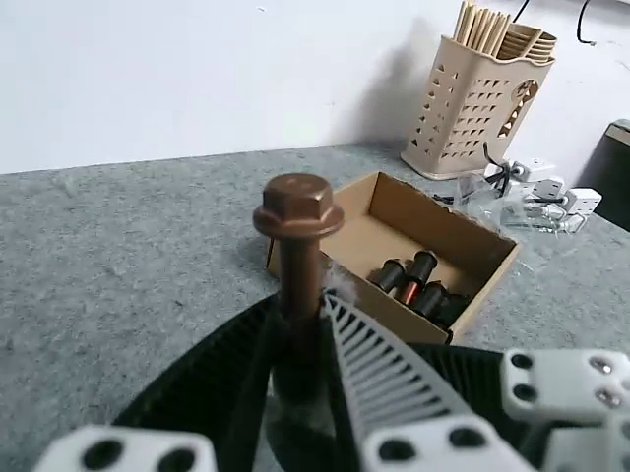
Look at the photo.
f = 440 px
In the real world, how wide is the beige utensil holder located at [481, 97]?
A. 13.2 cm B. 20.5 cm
A. 13.2 cm
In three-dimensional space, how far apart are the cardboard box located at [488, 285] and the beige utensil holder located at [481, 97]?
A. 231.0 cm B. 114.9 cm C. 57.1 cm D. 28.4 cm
D. 28.4 cm
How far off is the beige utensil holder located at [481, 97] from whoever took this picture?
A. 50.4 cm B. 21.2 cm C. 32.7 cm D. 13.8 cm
A. 50.4 cm
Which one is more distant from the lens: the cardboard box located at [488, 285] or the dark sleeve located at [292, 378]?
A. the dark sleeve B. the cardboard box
B. the cardboard box
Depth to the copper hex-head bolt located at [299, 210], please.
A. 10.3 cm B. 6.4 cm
A. 10.3 cm
